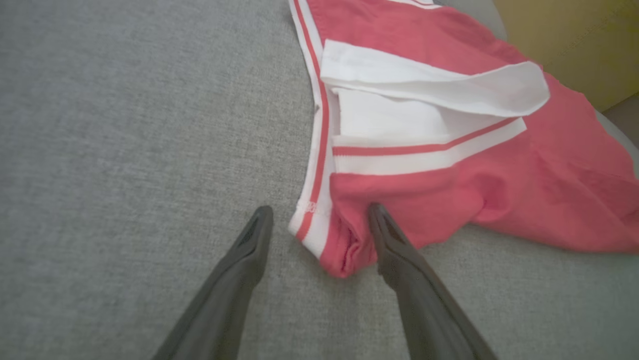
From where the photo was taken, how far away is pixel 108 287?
7.7cm

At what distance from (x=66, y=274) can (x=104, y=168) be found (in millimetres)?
38

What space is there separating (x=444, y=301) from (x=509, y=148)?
139 millimetres

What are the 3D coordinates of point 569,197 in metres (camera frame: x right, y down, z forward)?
(0.174, 0.005, 0.162)

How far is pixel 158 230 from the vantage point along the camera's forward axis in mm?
87

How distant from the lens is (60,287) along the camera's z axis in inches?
2.87

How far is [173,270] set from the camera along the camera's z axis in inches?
3.36

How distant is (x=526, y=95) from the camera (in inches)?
5.10

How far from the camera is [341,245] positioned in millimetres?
102

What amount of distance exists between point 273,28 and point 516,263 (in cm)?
20.7

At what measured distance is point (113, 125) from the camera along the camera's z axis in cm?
9.4

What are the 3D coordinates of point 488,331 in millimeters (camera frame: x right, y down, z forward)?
(89, 74, 124)

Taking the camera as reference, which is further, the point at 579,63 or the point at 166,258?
the point at 579,63

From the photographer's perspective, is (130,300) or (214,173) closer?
(130,300)

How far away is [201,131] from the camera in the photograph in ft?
0.35

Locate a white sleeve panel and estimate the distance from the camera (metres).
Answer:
(435,83), 0.131 metres

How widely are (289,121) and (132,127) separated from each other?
0.07m

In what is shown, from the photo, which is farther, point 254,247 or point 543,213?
point 543,213
